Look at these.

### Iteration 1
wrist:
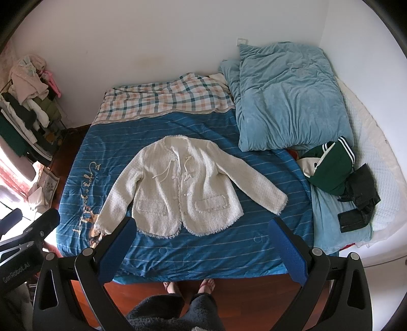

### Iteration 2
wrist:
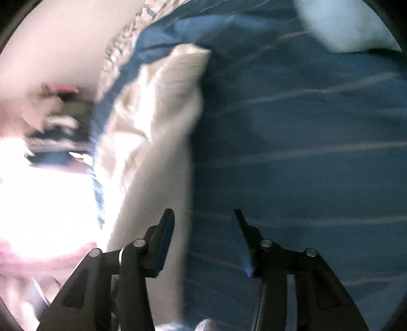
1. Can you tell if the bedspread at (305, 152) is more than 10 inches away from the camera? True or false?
False
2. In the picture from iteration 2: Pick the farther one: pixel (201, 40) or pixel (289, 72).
Farther: pixel (201, 40)
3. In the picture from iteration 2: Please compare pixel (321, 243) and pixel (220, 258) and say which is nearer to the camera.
Pixel (321, 243) is the nearer one.
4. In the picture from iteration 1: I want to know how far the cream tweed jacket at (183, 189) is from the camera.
About 28.1 inches.
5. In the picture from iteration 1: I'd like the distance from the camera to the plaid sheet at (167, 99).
Looks like 42.5 inches.
